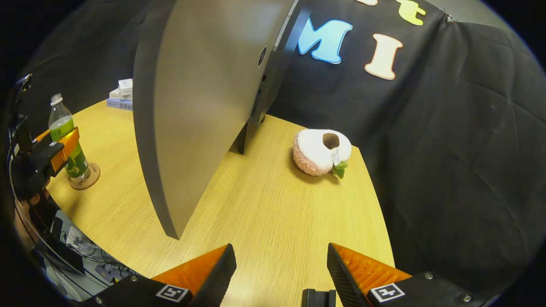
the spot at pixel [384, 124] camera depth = 29.7in
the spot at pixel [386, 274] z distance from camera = 2.9in
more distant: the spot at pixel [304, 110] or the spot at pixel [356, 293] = the spot at pixel [304, 110]
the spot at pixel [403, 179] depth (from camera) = 25.1in
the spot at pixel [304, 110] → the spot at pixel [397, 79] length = 19.0in
